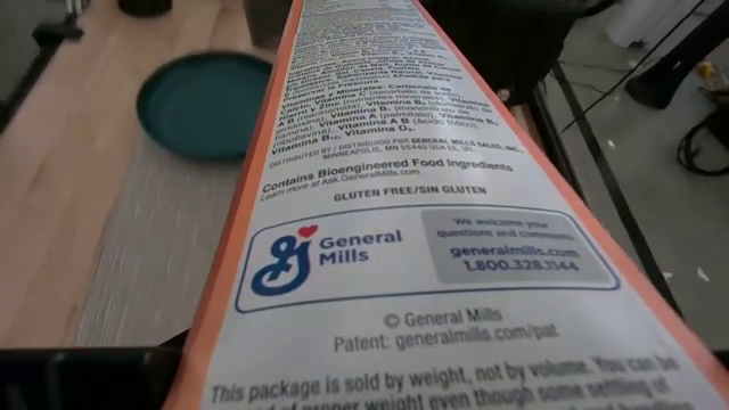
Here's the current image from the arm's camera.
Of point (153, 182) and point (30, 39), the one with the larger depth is point (30, 39).
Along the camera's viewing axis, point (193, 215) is 43 centimetres out.
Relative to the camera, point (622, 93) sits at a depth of 222 centimetres.
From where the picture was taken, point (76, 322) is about 35 centimetres away.
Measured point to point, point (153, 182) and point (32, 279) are 15 centimetres apart.
